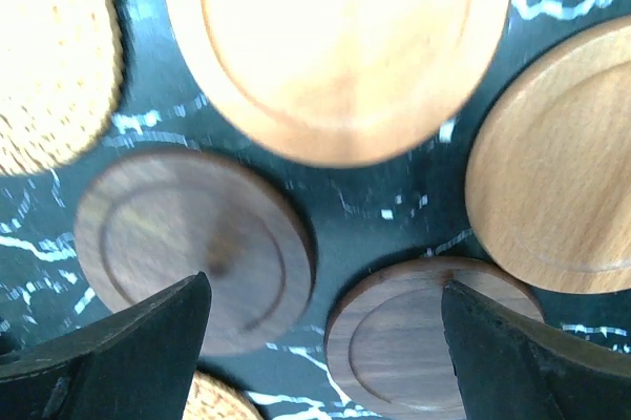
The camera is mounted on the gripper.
> With respect to the image's vertical axis, is the woven coaster seen at (61, 62) displaced down or up from the dark wood coaster seen at (171, 213)?
up
> In the photo, is the woven coaster seen at (61, 62) further right or further left than the dark wood coaster seen at (171, 213)?
left
> Does forward motion of 20mm put the gripper's fingertips on the near side of the point level with the woven coaster seen at (61, 62)?
yes
